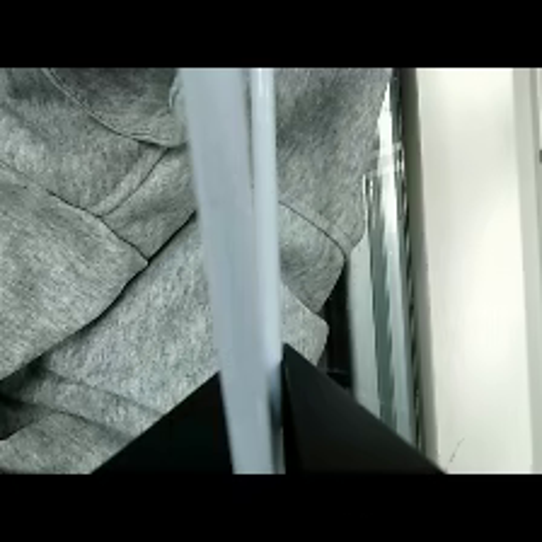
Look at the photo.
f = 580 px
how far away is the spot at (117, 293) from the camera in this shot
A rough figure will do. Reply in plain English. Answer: I'd say 222 millimeters.
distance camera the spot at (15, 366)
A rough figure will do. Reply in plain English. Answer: Roughly 213 millimeters.
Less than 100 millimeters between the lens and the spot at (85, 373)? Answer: no
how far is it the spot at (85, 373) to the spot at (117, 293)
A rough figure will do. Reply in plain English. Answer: About 33 millimeters apart.
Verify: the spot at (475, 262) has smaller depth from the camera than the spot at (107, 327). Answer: no
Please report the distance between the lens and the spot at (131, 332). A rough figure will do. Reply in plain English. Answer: Its depth is about 224 millimeters.
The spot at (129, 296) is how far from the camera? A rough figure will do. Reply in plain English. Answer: Estimated at 226 millimeters.
